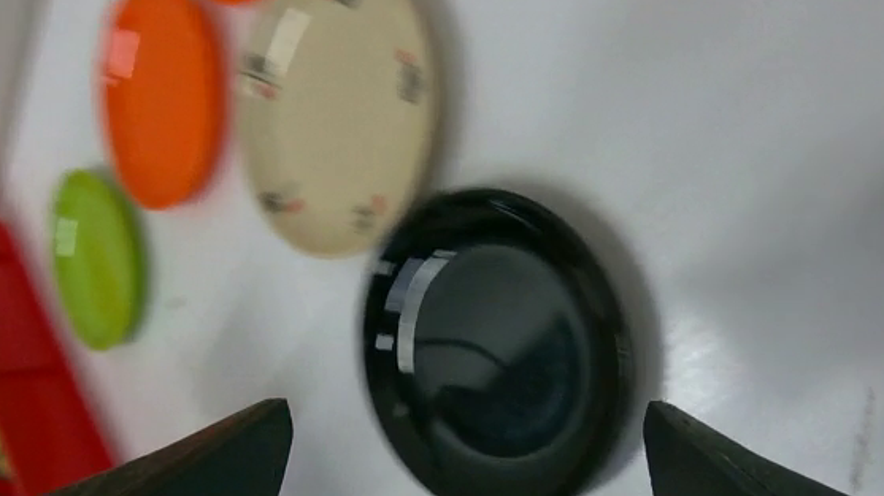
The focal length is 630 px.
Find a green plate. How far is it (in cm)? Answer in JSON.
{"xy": [96, 233], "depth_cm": 51.3}
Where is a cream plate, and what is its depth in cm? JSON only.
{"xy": [338, 83], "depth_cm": 32.7}
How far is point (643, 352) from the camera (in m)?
0.25
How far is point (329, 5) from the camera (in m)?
0.32
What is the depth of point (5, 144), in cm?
62.2
